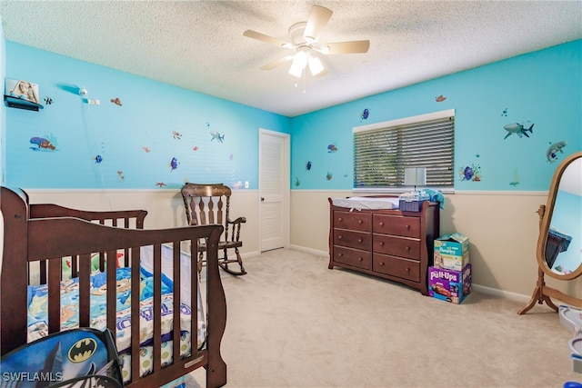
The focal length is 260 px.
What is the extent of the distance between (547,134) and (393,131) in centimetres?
143

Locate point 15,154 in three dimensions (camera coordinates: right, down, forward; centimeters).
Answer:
(-233, -34, 220)

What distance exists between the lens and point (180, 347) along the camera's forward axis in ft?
3.56

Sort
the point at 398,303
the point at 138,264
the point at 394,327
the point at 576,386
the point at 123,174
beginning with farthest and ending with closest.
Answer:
the point at 123,174
the point at 398,303
the point at 394,327
the point at 138,264
the point at 576,386

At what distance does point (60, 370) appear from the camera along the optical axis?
29.9 inches

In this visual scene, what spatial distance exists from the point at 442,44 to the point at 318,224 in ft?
8.87

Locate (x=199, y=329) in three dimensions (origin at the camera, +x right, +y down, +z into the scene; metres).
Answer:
(-0.41, 0.60, 1.15)

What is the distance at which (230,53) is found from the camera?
2.36 meters

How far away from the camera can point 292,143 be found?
14.8ft

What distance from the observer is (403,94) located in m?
3.17

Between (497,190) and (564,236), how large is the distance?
0.61 metres

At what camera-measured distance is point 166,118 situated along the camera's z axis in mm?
3072

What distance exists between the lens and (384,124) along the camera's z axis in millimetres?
3338

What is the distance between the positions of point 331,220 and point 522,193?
1.91m

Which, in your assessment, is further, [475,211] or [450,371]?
[475,211]

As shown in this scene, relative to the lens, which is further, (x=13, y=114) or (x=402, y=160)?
(x=402, y=160)

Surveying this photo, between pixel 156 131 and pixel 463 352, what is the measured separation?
342 cm

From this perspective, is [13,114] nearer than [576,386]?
No

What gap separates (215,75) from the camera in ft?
9.34

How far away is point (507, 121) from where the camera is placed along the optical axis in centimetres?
246

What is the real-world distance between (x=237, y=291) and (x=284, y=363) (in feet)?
3.88

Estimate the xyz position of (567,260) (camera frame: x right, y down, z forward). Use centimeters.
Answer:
(217, 52, 203)

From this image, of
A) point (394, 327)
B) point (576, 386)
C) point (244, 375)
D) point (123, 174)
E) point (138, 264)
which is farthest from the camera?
point (123, 174)
